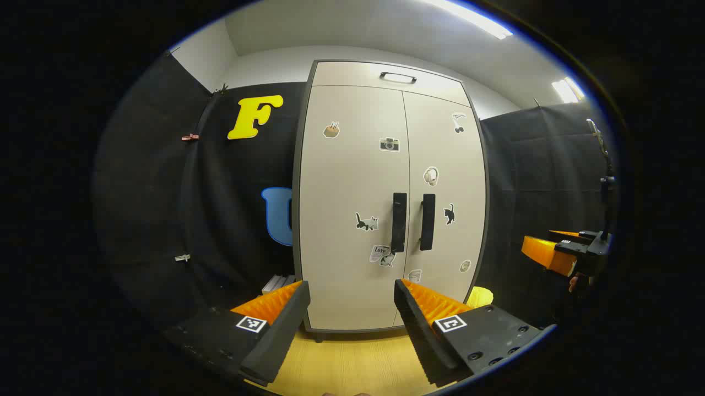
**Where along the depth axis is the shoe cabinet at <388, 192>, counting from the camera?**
0.397 m.

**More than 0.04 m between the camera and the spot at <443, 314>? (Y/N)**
Y.

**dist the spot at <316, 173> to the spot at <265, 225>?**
0.562 m.

